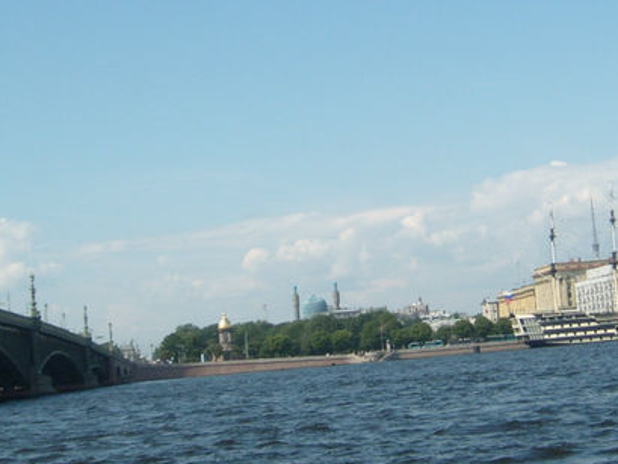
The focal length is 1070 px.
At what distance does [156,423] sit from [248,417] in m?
4.50

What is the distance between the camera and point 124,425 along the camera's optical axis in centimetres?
5065

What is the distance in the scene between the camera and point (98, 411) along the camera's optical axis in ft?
227

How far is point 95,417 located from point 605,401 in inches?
1294

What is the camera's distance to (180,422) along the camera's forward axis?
49.5 m

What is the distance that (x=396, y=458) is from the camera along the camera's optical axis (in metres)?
24.2

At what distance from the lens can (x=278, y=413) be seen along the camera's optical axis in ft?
165

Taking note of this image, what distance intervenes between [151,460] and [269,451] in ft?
10.8

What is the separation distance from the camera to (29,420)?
62114mm

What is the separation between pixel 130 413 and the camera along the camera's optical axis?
64.3 m

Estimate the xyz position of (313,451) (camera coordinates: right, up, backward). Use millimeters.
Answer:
(139, -5752, -28303)

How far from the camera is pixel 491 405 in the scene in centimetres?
4037

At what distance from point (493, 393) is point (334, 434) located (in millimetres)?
18111

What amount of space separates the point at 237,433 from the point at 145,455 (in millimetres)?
7035

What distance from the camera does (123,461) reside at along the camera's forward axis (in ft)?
100

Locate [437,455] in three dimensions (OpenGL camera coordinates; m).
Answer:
(2.89, -5.02, -24.02)

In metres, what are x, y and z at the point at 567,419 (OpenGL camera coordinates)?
(7.42, -5.38, -30.43)

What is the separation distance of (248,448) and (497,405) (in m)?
12.3
